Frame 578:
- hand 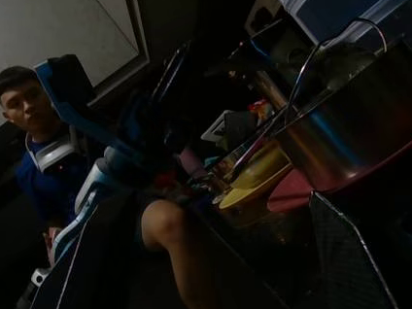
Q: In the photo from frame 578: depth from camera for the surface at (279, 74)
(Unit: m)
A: 0.956
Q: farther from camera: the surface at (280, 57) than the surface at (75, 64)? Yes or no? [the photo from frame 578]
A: yes
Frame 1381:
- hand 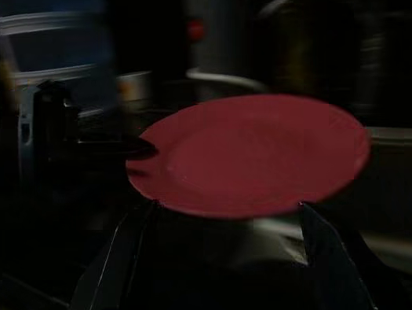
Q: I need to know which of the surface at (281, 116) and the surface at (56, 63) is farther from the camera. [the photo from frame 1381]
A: surface at (56, 63)
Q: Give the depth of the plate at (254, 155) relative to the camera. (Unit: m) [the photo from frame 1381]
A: 0.298
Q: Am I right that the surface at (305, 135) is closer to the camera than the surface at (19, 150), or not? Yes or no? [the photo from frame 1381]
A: no
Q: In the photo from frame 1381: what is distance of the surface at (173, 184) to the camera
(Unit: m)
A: 0.279
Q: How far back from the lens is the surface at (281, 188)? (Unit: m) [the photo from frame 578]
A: 0.441
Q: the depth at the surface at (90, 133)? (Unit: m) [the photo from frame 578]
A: 0.315
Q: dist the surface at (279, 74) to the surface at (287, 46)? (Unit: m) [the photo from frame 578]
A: 0.066
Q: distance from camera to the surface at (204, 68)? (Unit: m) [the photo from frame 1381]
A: 0.596
